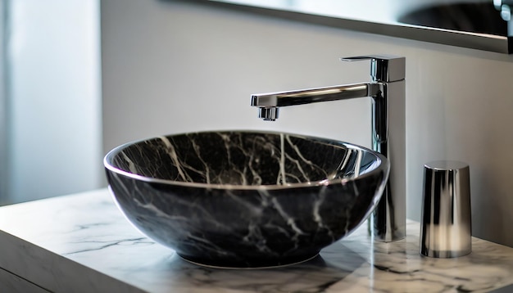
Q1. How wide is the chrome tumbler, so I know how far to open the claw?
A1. 0.2 feet

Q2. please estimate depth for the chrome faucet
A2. 6.2 feet

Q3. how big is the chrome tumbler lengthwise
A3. 0.4 feet

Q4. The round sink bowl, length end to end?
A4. 1.2 feet

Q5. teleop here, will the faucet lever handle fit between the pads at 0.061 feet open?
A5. no

